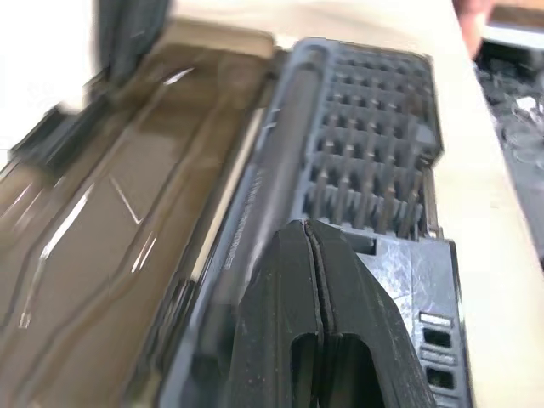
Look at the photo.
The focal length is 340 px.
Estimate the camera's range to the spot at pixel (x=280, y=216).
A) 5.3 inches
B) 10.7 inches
A)
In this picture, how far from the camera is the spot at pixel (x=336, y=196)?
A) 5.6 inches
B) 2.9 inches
A)
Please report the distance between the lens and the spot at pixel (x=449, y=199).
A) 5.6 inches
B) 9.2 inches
A)
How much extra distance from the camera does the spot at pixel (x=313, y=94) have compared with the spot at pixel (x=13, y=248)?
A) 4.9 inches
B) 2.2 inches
B)
